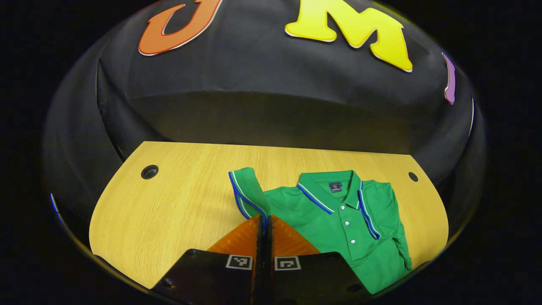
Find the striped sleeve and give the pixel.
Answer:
[246, 192]

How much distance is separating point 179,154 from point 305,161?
0.34 meters

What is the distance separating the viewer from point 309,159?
0.33 metres

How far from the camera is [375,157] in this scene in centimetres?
34.4

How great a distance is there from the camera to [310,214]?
205mm

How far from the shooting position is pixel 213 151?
335 mm

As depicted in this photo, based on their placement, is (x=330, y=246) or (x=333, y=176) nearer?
(x=330, y=246)

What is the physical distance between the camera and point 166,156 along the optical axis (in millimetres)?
307

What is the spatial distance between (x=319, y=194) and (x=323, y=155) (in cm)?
14.5

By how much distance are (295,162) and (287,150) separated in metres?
0.05

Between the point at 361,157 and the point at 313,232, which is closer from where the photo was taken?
the point at 313,232

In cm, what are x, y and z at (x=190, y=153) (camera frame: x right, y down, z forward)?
(-21.7, -0.4, 32.3)

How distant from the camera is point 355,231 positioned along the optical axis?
0.17 meters

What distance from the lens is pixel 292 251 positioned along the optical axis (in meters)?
0.07

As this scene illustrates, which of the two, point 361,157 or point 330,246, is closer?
point 330,246

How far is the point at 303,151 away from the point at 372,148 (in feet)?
0.81

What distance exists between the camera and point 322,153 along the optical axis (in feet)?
1.16

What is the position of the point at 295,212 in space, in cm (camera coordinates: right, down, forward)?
(4.2, 11.2, 20.7)
